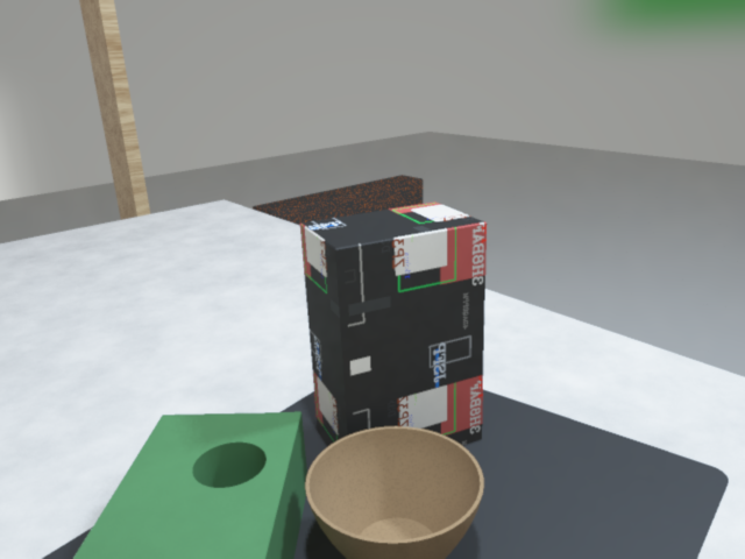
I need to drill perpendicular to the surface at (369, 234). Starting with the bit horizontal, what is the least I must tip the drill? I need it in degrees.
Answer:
90°.
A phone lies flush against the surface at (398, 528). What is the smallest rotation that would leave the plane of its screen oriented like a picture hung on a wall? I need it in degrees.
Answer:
90°.
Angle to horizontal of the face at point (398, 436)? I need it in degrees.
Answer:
78°.
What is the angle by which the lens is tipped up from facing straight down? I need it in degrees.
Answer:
69°.
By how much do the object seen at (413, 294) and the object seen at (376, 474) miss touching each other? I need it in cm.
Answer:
1.9 cm.
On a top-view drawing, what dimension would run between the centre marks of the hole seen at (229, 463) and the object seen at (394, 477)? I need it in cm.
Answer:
9.3 cm.
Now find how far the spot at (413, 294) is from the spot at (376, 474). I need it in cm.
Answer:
11.4 cm.
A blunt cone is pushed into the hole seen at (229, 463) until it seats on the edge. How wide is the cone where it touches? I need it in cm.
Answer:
4.1 cm.
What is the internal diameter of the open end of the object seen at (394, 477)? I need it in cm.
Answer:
9.3 cm.
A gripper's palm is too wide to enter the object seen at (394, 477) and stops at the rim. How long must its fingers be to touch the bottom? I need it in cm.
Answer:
4.9 cm.
